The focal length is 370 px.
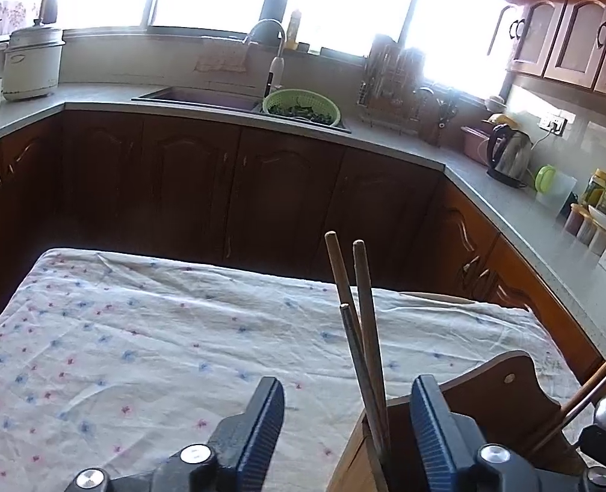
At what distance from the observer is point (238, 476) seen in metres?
0.069

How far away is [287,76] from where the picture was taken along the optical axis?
1596 millimetres

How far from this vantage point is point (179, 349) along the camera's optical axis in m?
0.356

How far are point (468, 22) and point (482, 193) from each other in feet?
4.204

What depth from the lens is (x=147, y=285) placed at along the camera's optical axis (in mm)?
431

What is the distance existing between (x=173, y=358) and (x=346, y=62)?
1.613 metres

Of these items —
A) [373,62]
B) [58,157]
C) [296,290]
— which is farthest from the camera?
[373,62]

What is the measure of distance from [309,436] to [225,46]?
1700 millimetres

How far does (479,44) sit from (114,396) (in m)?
2.067

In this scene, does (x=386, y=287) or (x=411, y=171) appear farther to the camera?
(x=386, y=287)

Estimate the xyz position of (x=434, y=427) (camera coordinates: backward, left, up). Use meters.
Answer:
(-0.083, -0.033, -0.046)

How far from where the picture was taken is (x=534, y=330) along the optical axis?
20.19 inches

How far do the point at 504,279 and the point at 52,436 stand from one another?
922mm

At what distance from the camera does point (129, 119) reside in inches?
45.82

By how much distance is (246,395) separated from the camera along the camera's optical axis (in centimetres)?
32.4

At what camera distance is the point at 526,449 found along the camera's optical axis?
0.186 meters

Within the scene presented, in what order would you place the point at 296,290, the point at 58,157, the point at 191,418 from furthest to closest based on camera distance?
the point at 58,157, the point at 296,290, the point at 191,418

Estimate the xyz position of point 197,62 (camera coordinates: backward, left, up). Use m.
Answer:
(-1.570, 0.517, 0.878)

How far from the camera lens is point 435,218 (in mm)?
1252

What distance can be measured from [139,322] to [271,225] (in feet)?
3.351

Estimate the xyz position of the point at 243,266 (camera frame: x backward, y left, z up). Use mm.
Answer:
(-1471, 238, -80)

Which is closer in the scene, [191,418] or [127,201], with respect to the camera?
[191,418]

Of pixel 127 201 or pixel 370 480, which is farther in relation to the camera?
pixel 127 201
